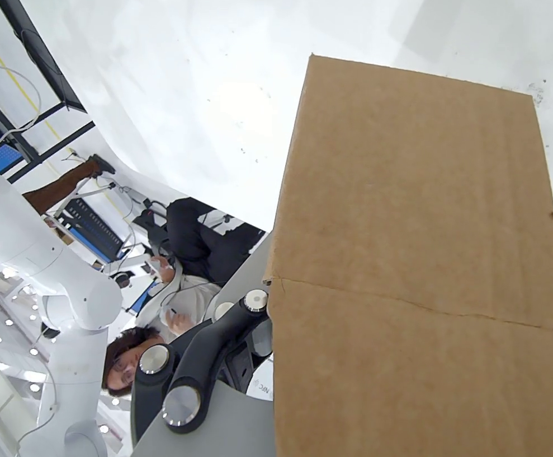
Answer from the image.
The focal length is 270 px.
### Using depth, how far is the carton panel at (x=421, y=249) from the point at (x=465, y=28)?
15.1 cm

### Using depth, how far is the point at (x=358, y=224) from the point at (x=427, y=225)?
1.8 cm

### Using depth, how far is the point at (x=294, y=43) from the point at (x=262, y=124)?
9.2 cm

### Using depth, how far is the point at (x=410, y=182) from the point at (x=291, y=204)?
3.3 cm

